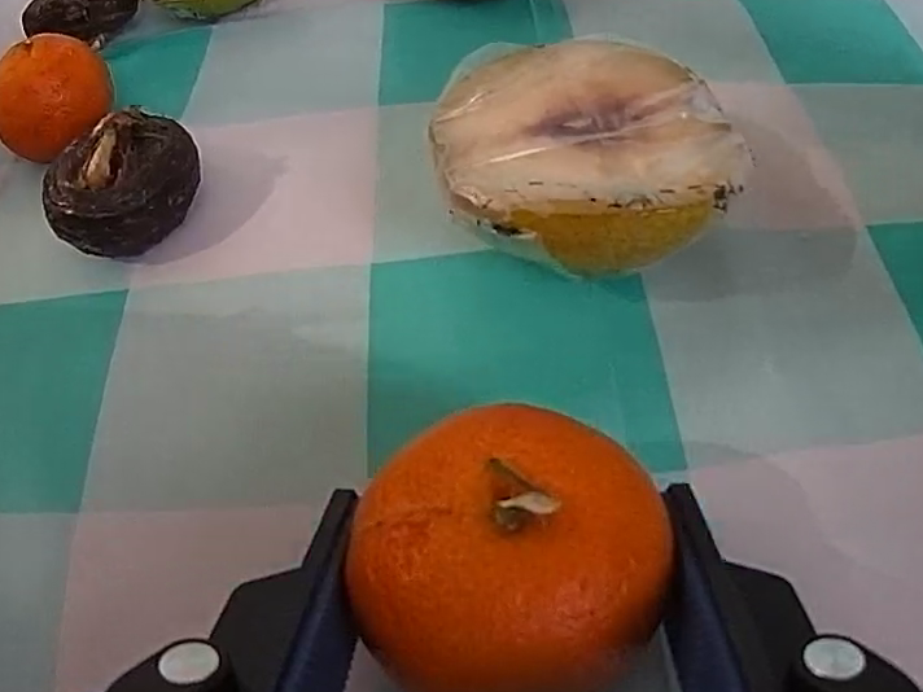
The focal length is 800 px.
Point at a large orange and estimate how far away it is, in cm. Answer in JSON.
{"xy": [507, 552], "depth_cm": 9.1}
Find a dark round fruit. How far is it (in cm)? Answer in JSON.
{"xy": [118, 189], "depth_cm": 16.1}
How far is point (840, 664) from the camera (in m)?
0.073
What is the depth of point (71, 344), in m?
0.158
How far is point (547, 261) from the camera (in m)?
0.145
